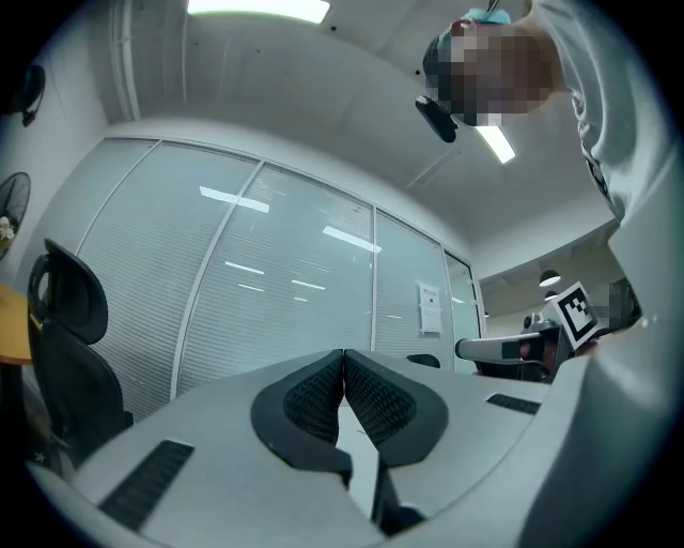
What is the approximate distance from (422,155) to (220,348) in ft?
11.116

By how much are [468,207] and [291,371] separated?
4.049m

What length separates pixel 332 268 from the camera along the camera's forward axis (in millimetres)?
1202

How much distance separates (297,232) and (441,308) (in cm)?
170.8

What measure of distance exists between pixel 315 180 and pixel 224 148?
3.192ft

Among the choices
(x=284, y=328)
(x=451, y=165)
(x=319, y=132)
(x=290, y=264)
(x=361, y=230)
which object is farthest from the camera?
(x=451, y=165)

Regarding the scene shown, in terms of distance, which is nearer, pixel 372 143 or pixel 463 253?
pixel 372 143

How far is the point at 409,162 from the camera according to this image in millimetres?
2296

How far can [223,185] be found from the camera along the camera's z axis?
1023 millimetres

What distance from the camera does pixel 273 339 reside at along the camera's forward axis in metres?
0.870

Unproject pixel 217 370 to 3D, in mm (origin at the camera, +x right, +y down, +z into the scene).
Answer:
(-692, 543, 679)

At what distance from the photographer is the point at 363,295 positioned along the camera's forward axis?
123.4 cm

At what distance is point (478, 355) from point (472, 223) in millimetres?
3981

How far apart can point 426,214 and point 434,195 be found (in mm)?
808

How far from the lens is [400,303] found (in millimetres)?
1376

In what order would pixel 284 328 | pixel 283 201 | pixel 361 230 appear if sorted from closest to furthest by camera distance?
pixel 284 328 < pixel 283 201 < pixel 361 230

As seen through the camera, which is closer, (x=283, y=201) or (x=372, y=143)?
(x=283, y=201)

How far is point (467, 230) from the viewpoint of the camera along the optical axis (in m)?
2.951

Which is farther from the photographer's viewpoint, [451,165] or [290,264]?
[451,165]

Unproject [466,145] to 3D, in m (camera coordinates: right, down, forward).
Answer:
(1.932, -1.995, 1.736)

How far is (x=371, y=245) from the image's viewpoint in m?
1.452

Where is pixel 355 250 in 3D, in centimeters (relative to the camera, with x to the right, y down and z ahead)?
(11.0, -18.7, 135.1)

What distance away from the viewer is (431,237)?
6.613 feet
